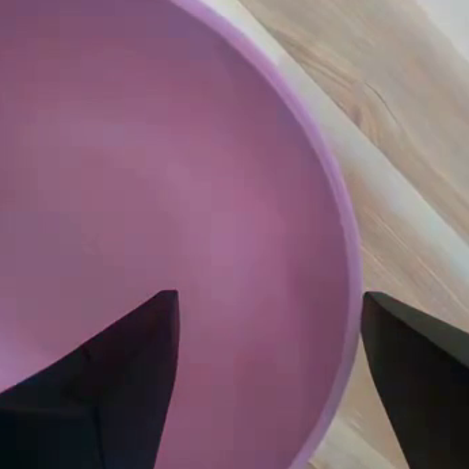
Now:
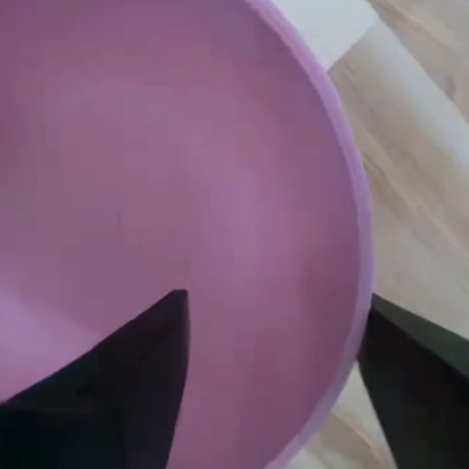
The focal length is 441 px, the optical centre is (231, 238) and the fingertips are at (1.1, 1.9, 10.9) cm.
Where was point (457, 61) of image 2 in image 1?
[360, 91]
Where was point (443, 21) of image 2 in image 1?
[346, 55]
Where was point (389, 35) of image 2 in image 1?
[299, 71]
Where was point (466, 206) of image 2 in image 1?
[380, 224]
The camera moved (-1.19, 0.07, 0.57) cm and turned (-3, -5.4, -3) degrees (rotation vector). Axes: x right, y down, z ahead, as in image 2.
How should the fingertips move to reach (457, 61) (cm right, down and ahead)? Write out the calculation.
In image 1: (360, 91)
Lens distortion: small
Corrected for the turn = (360, 91) rotated by (3, 5.4, 3) degrees = (418, 68)
Parallax in x = 418 - 457 = -39 px
Pixels from centre = 418 - 231 = 187 px
Depth = (focal length × move right - pixels from centre × move ahead) / parallax = (441 × (-1.19) - 187 × 0.57) / (-39) = (-524.79 - 106.59) / (-39) = -631.38 / (-39) = 16.2 cm
Right of the camera = (x - centre x) × depth / focal length = (457 - 231) × 16.2 / 441 = 8.3 cm
Down from the camera = (y - centre y) × depth / focal length = (61 - 238) × 16.2 / 441 = -6.5 cm
Offset = (right, down, depth) - fingertips = (8.3, -6.5, 16.2) - (1.1, 1.9, 10.9) = (7.2, -8.4, 5.3) cm
Would the fingertips close on that exact spot? no
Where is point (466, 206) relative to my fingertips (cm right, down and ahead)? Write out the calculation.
In image 1: (380, 224)
Lens distortion: small
Corrected for the turn = (380, 224) rotated by (3, 5.4, 3) degrees = (430, 209)
Parallax in x = 430 - 466 = -36 px
Pixels from centre = 430 - 231 = 199 px
Depth = (focal length × move right - pixels from centre × move ahead) / parallax = (441 × (-1.19) - 199 × 0.57) / (-36) = (-524.79 - 113.43) / (-36) = -638.22 / (-36) = 17.7 cm
Right of the camera = (x - centre x) × depth / focal length = (466 - 231) × 17.7 / 441 = 9.4 cm
Down from the camera = (y - centre y) × depth / focal length = (206 - 238) × 17.7 / 441 = -1.3 cm
Offset = (right, down, depth) - fingertips = (9.4, -1.3, 17.7) - (1.1, 1.9, 10.9) = (8.3, -3.2, 6.8) cm
Would the fingertips close on that exact spot? no
